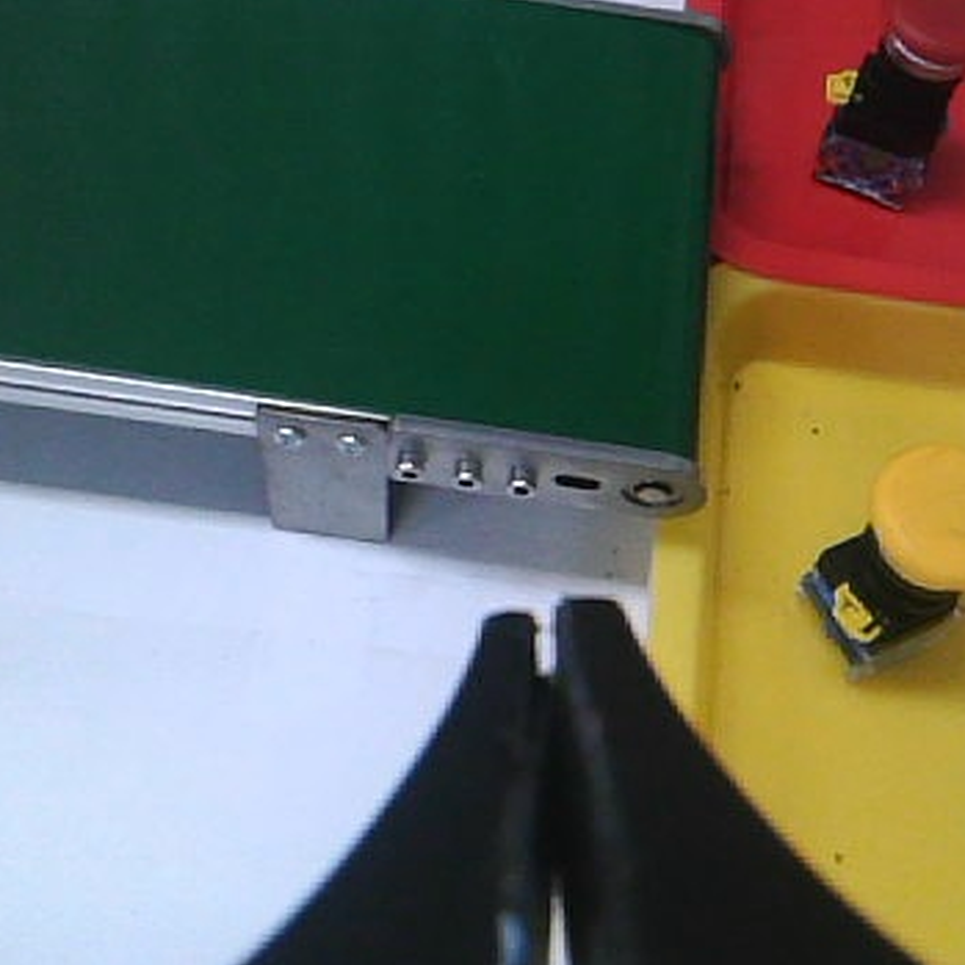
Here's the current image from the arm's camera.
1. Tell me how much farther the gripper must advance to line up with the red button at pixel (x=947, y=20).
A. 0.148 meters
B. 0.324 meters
B. 0.324 meters
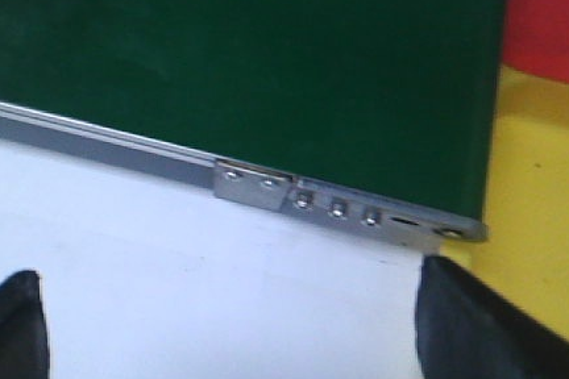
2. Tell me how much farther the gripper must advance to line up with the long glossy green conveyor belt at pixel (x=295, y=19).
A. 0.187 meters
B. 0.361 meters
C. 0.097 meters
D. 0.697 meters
A. 0.187 meters
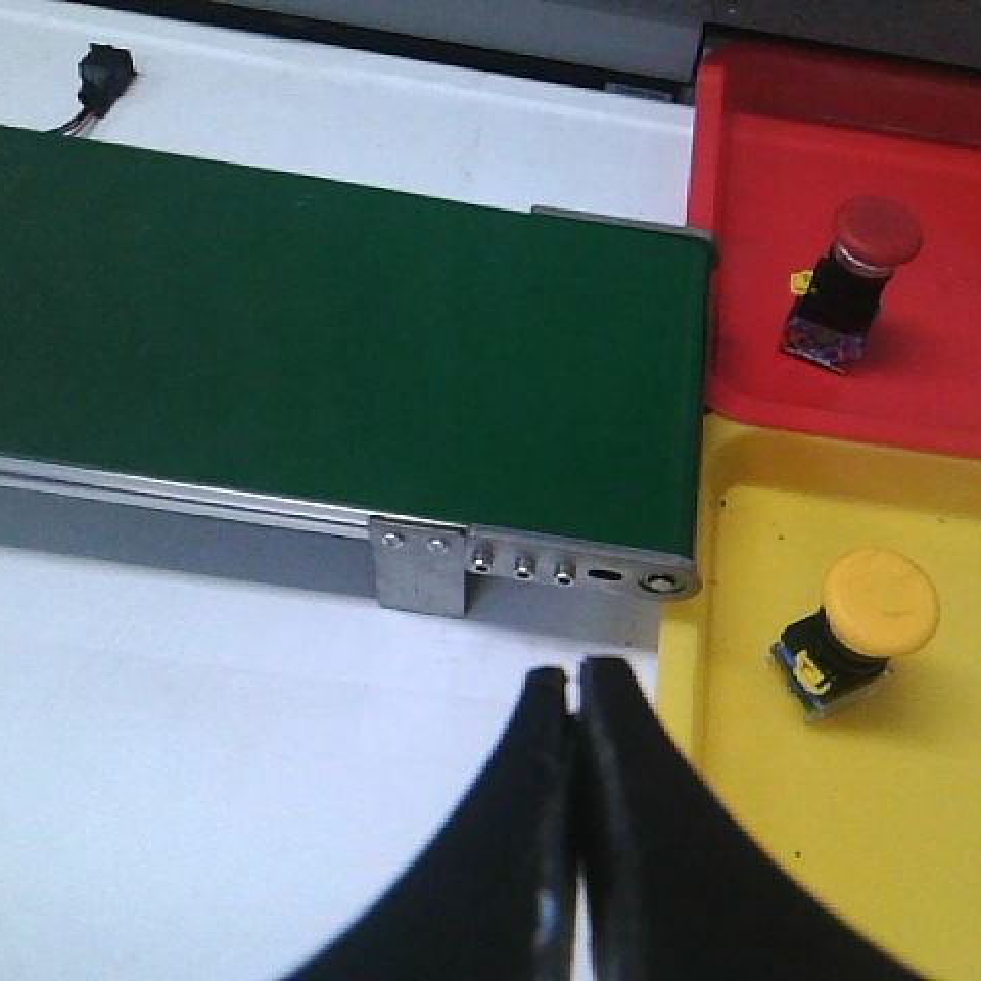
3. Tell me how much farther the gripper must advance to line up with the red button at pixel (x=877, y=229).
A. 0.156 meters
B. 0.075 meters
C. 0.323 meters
C. 0.323 meters
